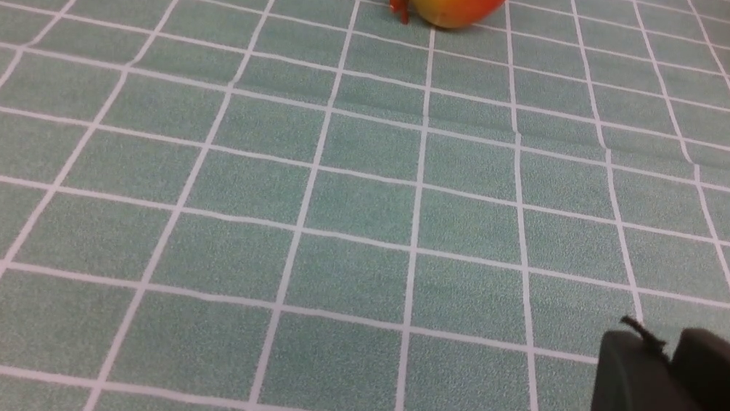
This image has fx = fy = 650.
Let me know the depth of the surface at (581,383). Approximately 23.9 cm.
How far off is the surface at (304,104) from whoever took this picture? Approximately 32.6 cm.
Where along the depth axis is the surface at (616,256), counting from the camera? Approximately 28.8 cm.
